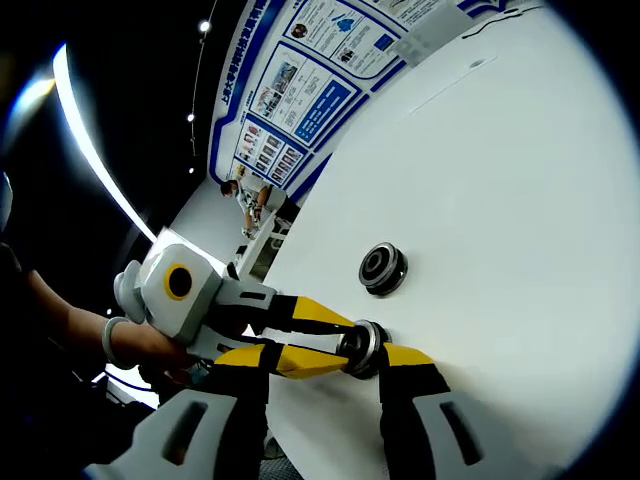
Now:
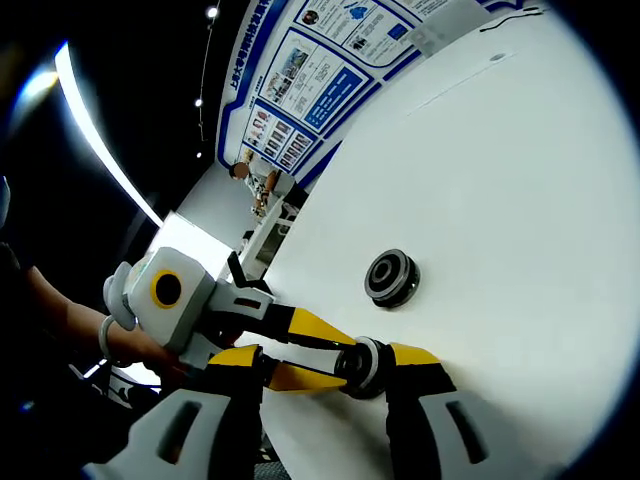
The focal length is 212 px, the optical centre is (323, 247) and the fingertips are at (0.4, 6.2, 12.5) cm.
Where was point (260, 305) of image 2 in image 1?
[265, 296]
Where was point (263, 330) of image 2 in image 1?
[268, 320]
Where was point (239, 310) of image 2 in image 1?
[245, 302]
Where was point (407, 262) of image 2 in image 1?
[395, 253]
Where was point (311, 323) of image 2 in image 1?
[313, 309]
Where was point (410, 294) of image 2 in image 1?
[399, 282]
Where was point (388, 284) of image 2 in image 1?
[379, 272]
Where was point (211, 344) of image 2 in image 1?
[219, 335]
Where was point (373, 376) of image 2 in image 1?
[371, 354]
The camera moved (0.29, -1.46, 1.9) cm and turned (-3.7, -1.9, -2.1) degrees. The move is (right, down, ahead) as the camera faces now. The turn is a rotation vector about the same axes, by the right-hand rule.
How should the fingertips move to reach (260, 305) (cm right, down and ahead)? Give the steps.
In image 1: (265, 296)
Lens distortion: small
Corrected for the turn = (265, 296) rotated by (3.7, 1.9, 2.1) degrees = (272, 279)
Shift in y = 279 - 305 = -26 px
Pixels from centre = 279 - 247 = 32 px
Depth = (focal length · move down - pixels from centre · move ahead) / shift = (212 · (-1.46) - 32 · 1.9) / (-26) = (-309.52 - 60.8) / (-26) = -370.32 / (-26) = 14.2 cm
Right of the camera ≈ -4.5 cm
Down from the camera ≈ 4.2 cm
From the fingertips = (right, down, depth) - fingertips = (-4.5, 4.2, 14.2) - (0.4, 6.2, 12.5) = (-4.9, -2.0, 1.7) cm
Would closing now pinch that exact spot? no
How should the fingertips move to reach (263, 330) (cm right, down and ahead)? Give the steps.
In image 1: (268, 320)
Lens distortion: too large to triangulate
Depth by eye ≈ 14.4 cm
Right of the camera ≈ -4.5 cm
Down from the camera ≈ 6.2 cm
From the fingertips = (right, down, depth) - fingertips = (-4.5, 6.2, 14.4) - (0.4, 6.2, 12.5) = (-4.9, 0.0, 1.9) cm
Would closing now pinch that exact spot? no
